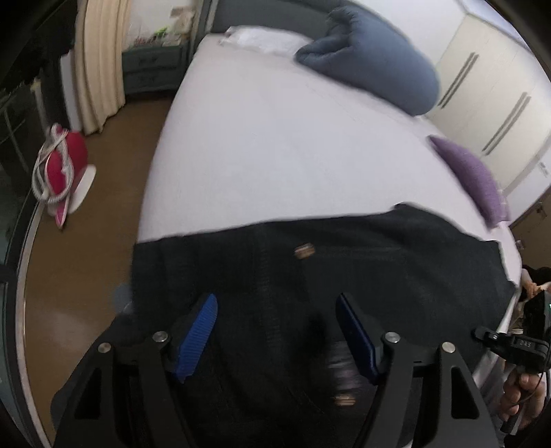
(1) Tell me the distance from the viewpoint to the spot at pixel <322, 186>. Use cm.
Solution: 25.3 centimeters
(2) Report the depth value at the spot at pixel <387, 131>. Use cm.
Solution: 48.3 centimeters
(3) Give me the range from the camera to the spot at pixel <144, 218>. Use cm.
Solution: 17.5 centimeters
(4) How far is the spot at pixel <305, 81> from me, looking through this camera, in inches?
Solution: 22.2 inches
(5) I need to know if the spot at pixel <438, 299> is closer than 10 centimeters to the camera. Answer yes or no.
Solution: no
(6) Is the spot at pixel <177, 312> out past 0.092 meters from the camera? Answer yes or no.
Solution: yes
